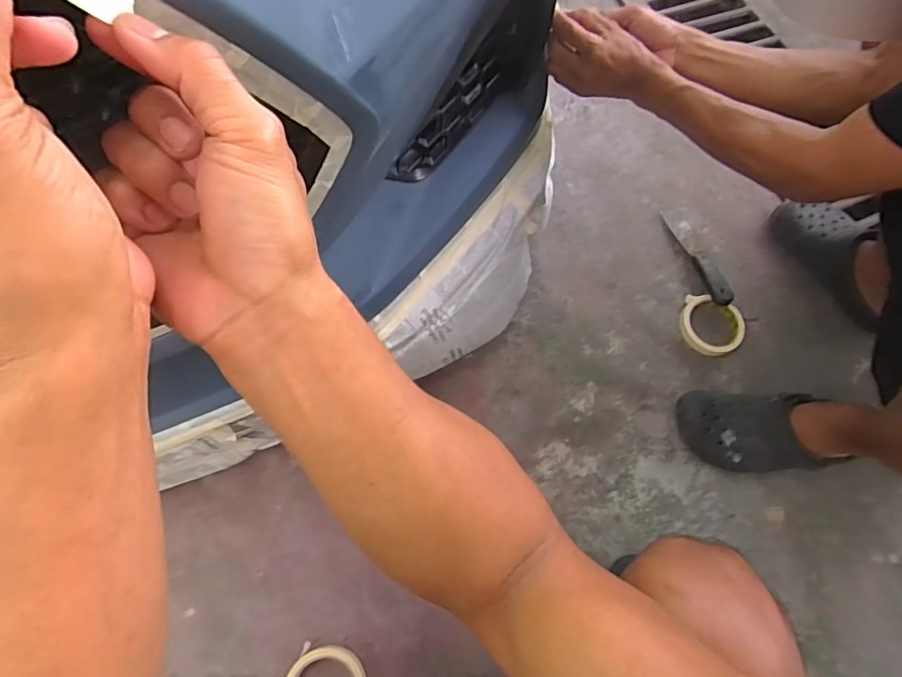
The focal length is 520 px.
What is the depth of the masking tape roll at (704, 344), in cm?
83.9
